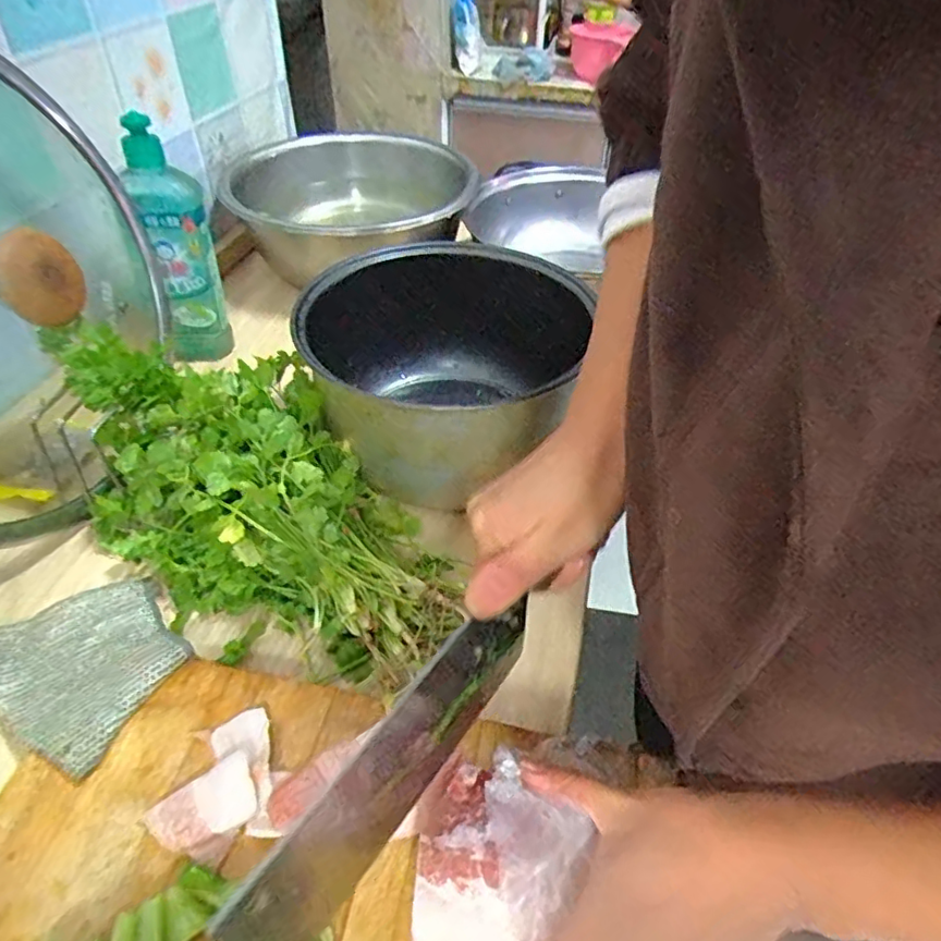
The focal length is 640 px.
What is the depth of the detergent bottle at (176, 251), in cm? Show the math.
Opposite edges: (138, 111), (215, 360)
Real size ≈ 23.7 cm
Size in the image = sqrt((215 - 138)^2 + (360 - 111)^2) = 261 px
Distance from the camera = focal length * real size / size in the image = 640 * 23.7 / 261 = 58.1 cm
